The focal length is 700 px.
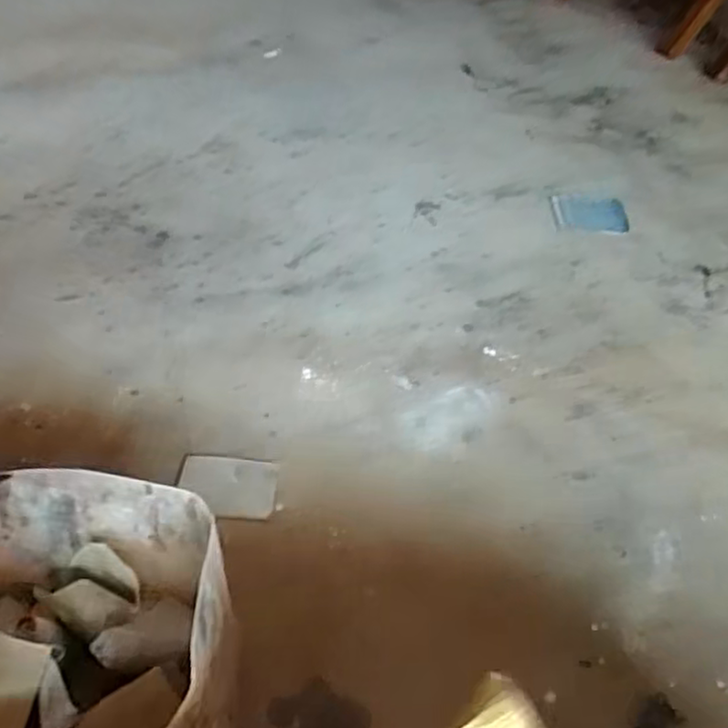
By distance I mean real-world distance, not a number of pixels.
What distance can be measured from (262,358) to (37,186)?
0.596 metres

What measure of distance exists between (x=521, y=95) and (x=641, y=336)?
2.464 feet

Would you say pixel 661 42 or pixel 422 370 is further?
pixel 661 42

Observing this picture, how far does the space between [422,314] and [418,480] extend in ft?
0.941

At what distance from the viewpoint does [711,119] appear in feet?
4.785

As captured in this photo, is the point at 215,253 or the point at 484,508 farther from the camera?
the point at 215,253

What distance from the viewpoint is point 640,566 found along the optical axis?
686mm

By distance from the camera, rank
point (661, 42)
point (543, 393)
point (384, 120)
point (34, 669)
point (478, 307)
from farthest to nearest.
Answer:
point (661, 42), point (384, 120), point (478, 307), point (543, 393), point (34, 669)

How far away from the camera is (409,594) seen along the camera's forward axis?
2.139ft

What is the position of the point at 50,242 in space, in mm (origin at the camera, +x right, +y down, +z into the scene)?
(-468, -181, 1045)

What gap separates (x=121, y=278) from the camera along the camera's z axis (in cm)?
98.4

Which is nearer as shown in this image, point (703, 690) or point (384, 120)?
point (703, 690)

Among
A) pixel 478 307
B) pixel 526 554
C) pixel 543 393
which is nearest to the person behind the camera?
pixel 526 554

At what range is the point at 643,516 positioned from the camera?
72.7 centimetres

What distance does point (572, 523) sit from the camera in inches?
28.23

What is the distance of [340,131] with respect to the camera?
132.1 cm

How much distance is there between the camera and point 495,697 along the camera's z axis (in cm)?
33.6

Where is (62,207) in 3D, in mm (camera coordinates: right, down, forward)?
(-487, -254, 1132)

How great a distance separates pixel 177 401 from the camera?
2.696ft

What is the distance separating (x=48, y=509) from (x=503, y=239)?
0.785 metres

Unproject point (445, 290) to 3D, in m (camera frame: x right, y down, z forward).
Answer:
(0.117, -0.105, 1.001)

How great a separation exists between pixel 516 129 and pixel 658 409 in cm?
76.2

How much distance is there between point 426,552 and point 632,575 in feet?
0.656
